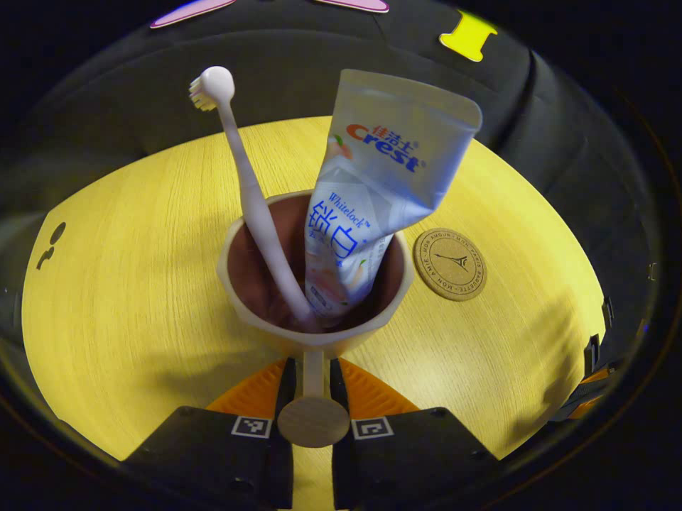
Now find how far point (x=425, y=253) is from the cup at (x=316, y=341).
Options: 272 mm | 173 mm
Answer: 173 mm
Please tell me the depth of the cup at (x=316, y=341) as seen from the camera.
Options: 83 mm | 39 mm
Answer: 83 mm
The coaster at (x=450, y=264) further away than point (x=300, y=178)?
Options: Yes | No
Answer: No
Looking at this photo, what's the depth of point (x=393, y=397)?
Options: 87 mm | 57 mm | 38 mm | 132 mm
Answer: 87 mm
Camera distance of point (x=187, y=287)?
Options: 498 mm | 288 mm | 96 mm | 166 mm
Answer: 166 mm
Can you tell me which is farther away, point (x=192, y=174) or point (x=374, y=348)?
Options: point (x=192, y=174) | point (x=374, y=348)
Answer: point (x=192, y=174)
